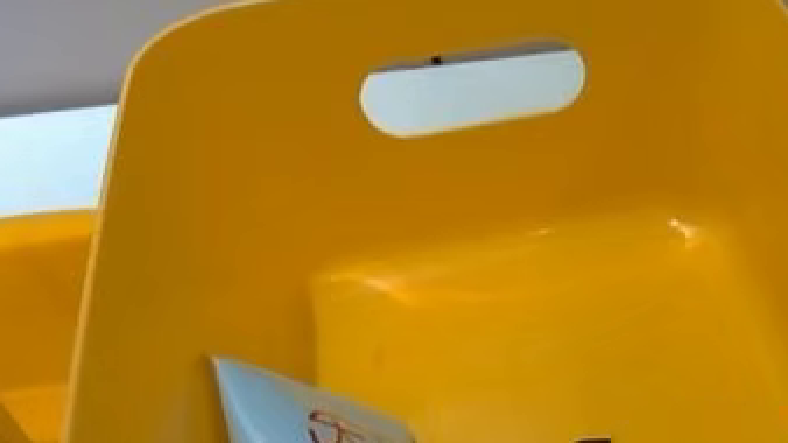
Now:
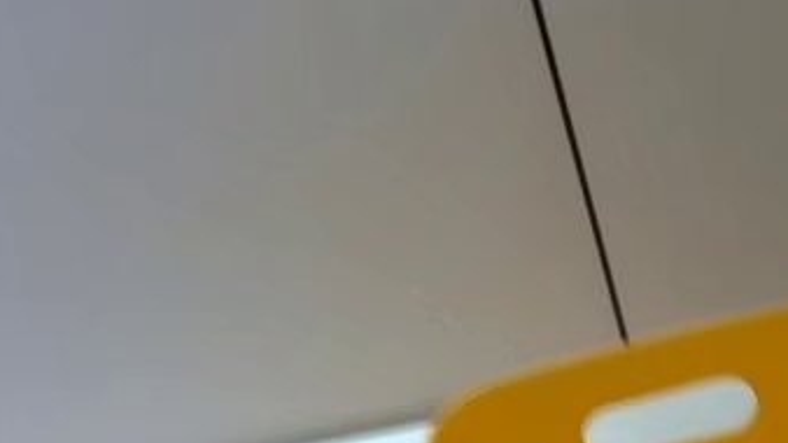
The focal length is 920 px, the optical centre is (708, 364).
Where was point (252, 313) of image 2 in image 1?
out of view
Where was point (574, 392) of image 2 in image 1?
[344, 31]
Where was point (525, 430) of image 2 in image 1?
[274, 76]
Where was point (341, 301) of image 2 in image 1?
out of view
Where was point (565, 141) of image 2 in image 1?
out of view
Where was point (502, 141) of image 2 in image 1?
out of view
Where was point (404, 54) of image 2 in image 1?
out of view
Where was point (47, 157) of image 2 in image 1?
out of view
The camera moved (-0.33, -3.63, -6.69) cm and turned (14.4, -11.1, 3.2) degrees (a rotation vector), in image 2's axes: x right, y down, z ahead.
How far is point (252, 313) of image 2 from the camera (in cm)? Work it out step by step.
Same point in image 1: out of view, so can't triangulate
Depth by eye ~ 49.9 cm
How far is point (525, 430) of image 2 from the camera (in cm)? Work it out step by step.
Same point in image 1: (274, 76)
Lens distortion: small
Without the rotation = (274, 76) rotated by (-14.4, 11.1, -3.2) degrees = (482, 344)
Disparity in y = 344 - 430 = -86 px
Pixels from centre = 344 - 364 = -20 px
Depth = (focal length * move down - pixels from centre * move ahead) / disparity = (920 * (-3.63) - (-20) * (-6.69)) / (-86) = (-3339.6 - 133.8) / (-86) = -3473.4 / (-86) = 40.4 cm
